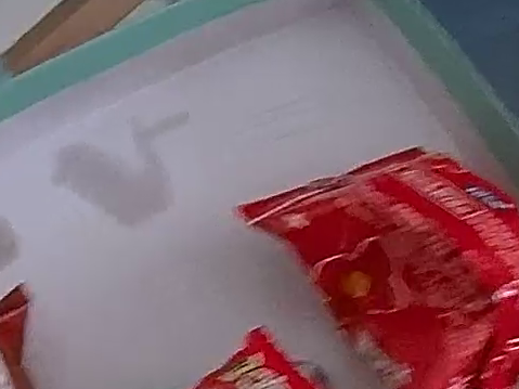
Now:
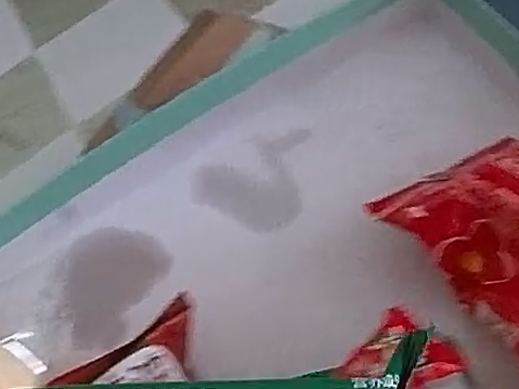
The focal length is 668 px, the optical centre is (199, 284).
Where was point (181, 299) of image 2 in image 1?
[19, 292]
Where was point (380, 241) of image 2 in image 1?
[252, 249]
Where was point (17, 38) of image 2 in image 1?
out of view
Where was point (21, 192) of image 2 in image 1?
out of view
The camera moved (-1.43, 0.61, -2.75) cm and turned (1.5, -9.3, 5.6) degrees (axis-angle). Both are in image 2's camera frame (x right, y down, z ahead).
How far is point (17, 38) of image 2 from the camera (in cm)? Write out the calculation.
Match in image 1: out of view, so can't triangulate
Depth ≈ 31.7 cm
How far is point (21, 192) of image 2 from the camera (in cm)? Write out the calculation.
Match in image 1: out of view, so can't triangulate
Depth ≈ 28.0 cm
